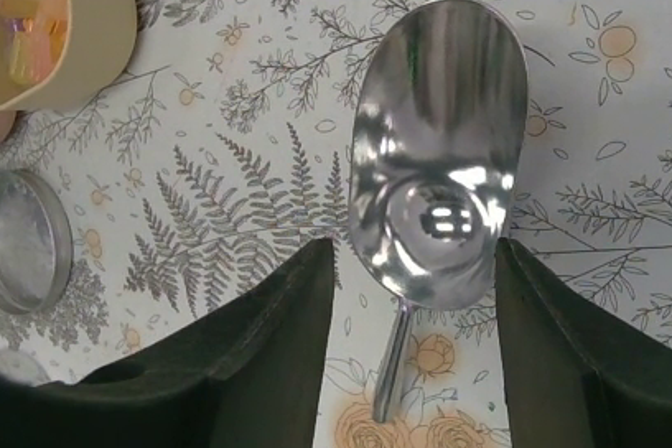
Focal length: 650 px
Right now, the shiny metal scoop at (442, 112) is 6 cm from the gripper tips.
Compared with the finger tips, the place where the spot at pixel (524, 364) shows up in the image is lower.
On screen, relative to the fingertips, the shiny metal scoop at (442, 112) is higher.
